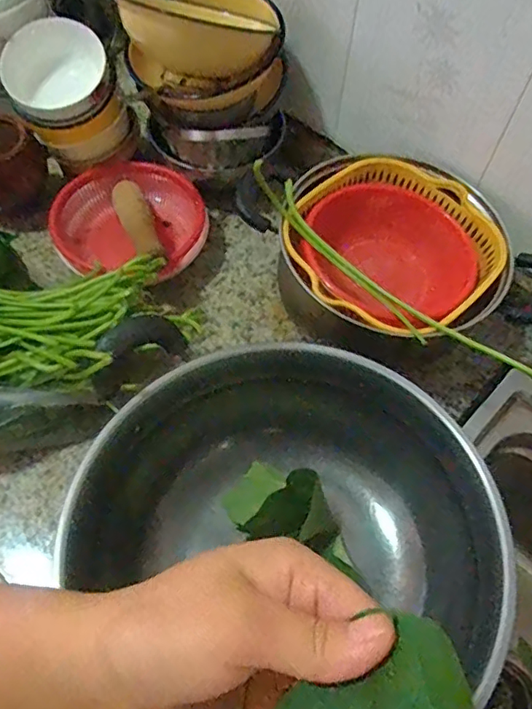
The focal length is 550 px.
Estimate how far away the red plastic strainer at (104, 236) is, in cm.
67.4
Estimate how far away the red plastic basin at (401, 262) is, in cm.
59.1
